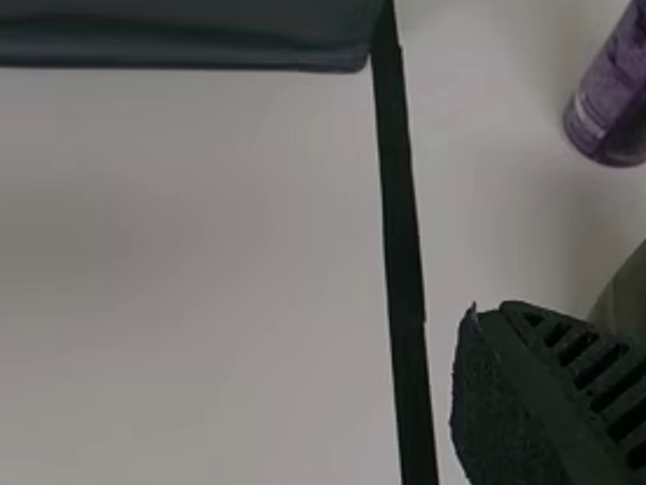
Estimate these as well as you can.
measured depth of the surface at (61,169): 494 millimetres.
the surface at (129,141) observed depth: 508 millimetres.
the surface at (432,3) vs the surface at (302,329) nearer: The surface at (302,329).
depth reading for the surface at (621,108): 501 millimetres.
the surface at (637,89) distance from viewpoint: 486 millimetres.
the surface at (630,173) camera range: 541 millimetres.
